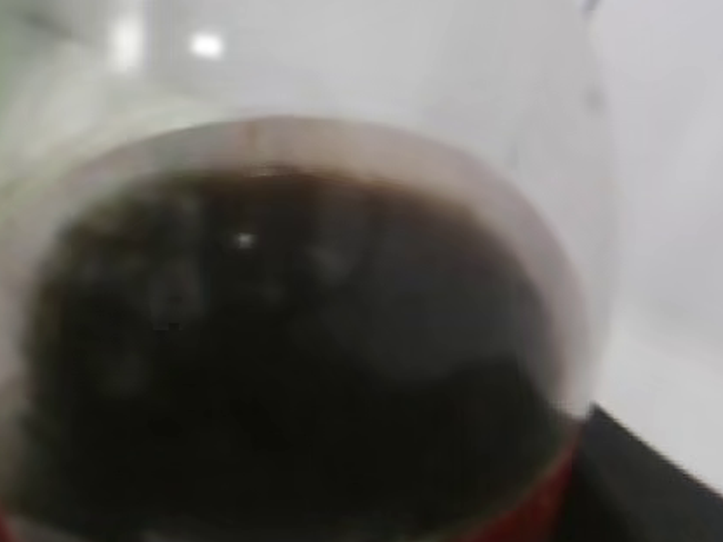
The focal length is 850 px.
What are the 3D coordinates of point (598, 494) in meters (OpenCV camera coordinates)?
(0.022, 0.021, 0.083)

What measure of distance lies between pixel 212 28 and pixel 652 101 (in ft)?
0.57

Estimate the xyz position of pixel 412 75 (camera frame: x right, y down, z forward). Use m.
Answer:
(0.020, -0.077, 0.336)

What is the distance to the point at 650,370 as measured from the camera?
346mm

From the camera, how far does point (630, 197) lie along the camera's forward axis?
31.9cm

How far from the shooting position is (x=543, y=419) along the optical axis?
0.317 ft

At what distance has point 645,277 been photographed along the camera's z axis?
0.34 m

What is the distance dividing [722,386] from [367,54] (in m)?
0.19

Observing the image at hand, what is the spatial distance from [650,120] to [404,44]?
3.78 inches

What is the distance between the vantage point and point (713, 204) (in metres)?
0.31

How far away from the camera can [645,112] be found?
297 millimetres

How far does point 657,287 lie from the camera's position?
335 mm

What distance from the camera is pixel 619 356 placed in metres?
0.35

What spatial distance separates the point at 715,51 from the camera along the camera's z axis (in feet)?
0.90

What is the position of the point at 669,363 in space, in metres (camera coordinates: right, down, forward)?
(0.118, 0.035, 0.344)
